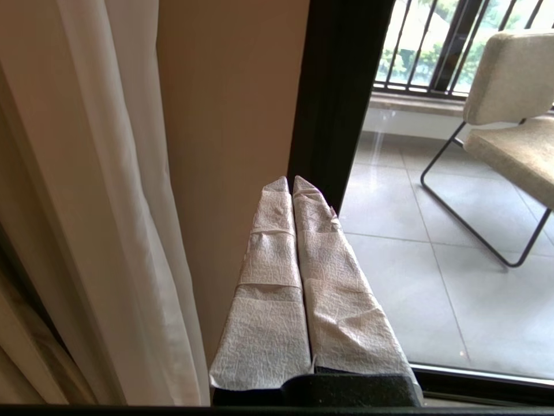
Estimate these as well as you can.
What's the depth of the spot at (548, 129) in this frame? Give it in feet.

The camera is separated from the spot at (548, 129) by 6.0 feet.

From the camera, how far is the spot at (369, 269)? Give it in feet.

The distance from the camera to the spot at (369, 269) is 5.2 feet.

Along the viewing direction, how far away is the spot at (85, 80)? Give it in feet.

The depth of the spot at (85, 80) is 1.0 feet.

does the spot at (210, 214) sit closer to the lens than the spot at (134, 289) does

No

